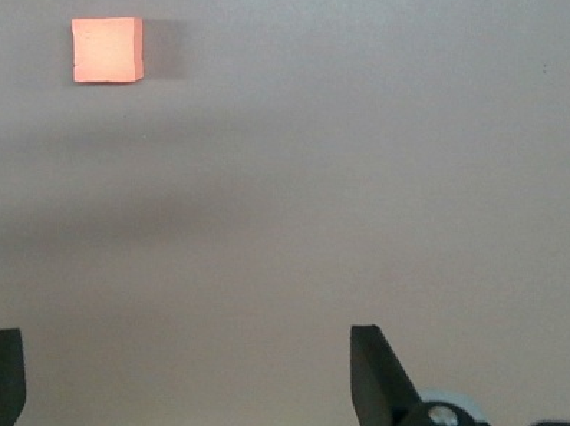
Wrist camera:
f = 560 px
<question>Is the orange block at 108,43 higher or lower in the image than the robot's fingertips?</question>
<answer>The orange block at 108,43 is higher in the image.</answer>
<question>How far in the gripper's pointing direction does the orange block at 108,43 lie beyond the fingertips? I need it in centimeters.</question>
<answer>That'd be 38.6 centimeters.</answer>
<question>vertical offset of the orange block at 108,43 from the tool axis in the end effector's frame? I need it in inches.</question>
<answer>Move 4.0 inches up.</answer>
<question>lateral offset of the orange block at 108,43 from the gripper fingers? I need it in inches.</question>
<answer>My estimate is 3.8 inches to the left.</answer>
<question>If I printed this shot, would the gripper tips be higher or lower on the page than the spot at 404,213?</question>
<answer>The gripper tips are lower in the shot.</answer>
